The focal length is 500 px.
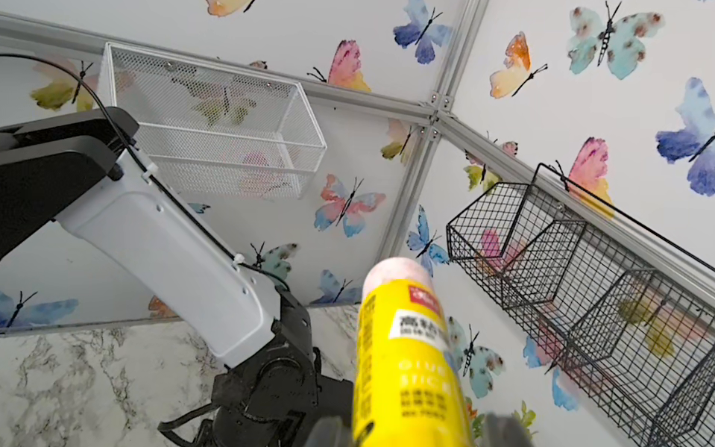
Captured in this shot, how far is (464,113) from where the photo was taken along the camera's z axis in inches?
36.52

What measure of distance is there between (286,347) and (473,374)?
0.561m

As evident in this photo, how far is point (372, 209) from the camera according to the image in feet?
3.411

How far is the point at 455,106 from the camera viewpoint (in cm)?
94.7

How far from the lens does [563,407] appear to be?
746 mm

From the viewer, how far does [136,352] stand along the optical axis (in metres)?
0.793

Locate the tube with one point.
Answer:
(403, 368)

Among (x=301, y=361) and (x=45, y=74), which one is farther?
(x=45, y=74)

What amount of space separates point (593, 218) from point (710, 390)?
0.231 m

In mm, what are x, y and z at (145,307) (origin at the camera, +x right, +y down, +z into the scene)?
(-353, 126, 910)

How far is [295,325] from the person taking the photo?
44.8 centimetres

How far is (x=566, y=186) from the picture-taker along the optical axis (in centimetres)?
73.3

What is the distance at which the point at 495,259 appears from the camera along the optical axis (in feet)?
2.716

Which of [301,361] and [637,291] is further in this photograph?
[637,291]

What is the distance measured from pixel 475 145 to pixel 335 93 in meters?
0.264

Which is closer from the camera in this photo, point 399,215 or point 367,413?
point 367,413

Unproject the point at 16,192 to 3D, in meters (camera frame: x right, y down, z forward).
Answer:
(-0.207, -0.020, 0.330)

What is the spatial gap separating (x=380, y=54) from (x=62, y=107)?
1.613 ft
